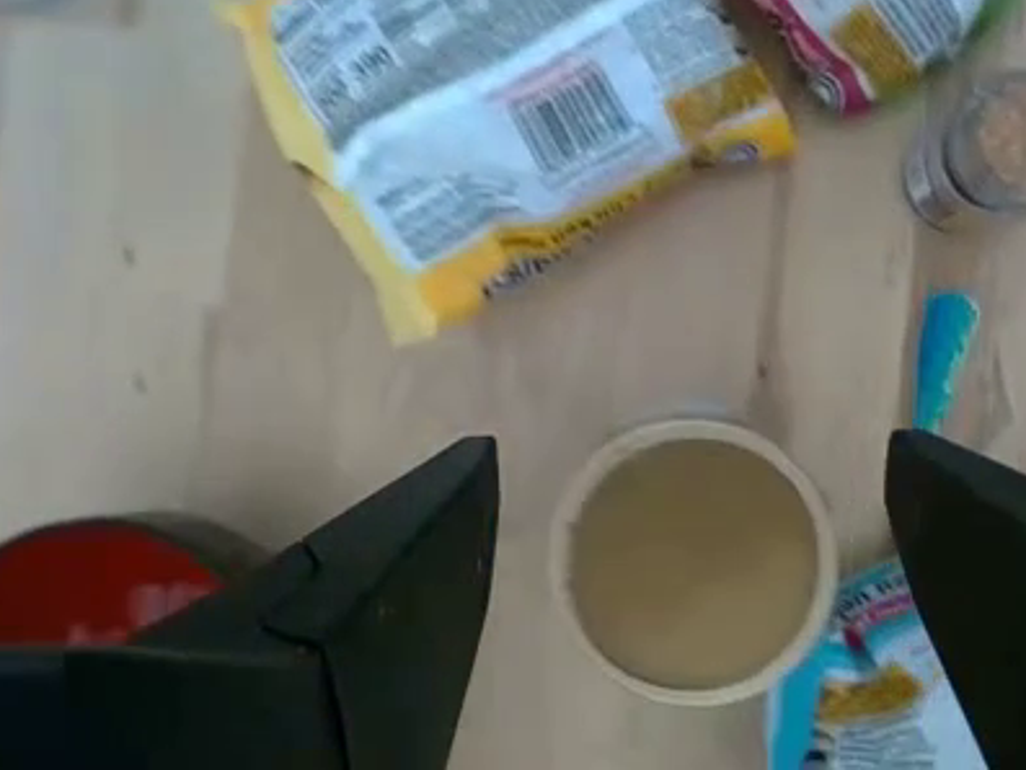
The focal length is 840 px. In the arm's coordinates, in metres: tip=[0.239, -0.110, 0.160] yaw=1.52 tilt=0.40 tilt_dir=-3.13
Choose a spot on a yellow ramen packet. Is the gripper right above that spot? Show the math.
Yellow ramen packet: pixel (507, 76)
Where the gripper would land: (668, 422)
Error right in the image ≈ -0.043 m
Error up in the image ≈ 0.094 m
Image right, in the arm's axes = (cos(yaw), sin(yaw)) = (cos(1.52), sin(1.52)) = (0.051, 0.999)
Image up, in the arm's axes = (-sin(yaw), cos(yaw)) = (-0.999, 0.051)
Move = error right * image right + error up * image up = -0.043 * (0.051, 0.999) + 0.094 * (-0.999, 0.051) = (-0.096, -0.038) m
Goal = tip + move = (0.239, -0.110) + (-0.096, -0.038) = (0.143, -0.148) m
Distance to move = sqrt((-0.096)^2 + (-0.038)^2) = 0.103 m
Lined up (within 0.02 m)? 0.103 >= 0.02, so no
